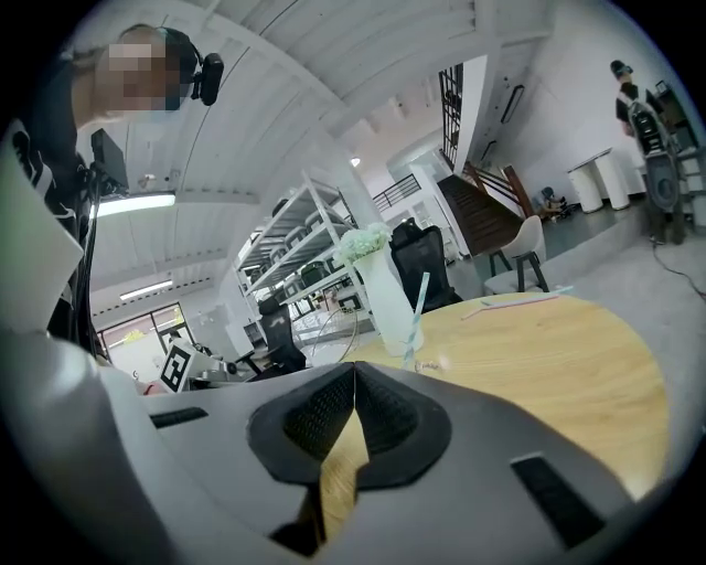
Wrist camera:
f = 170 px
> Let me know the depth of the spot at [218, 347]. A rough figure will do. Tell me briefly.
Somewhere near 3.6 meters.
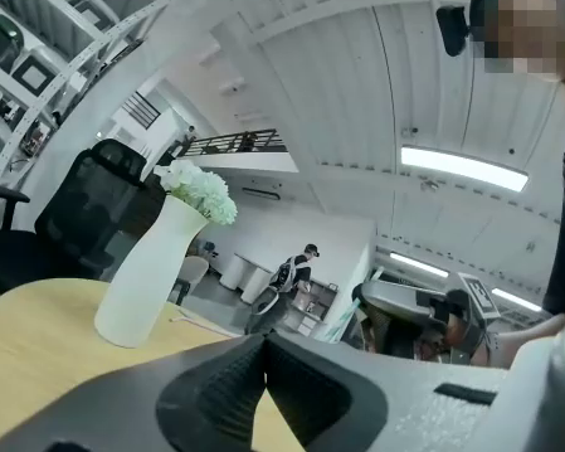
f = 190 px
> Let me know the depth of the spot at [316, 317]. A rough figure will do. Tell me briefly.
Somewhere near 2.9 meters.
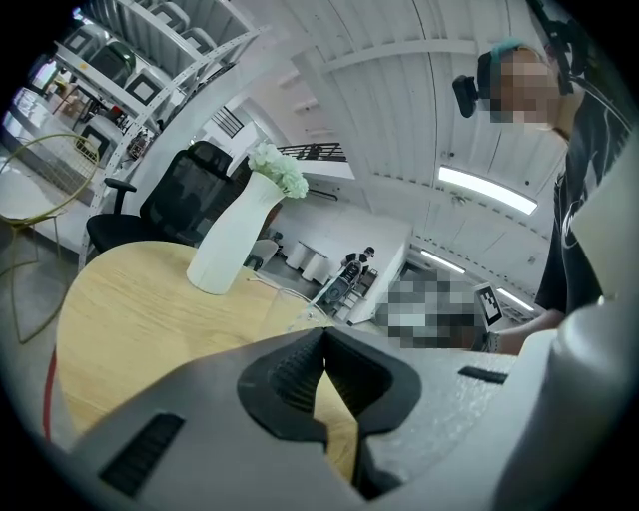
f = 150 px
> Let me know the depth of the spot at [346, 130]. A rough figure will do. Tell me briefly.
Somewhere near 1.9 meters.
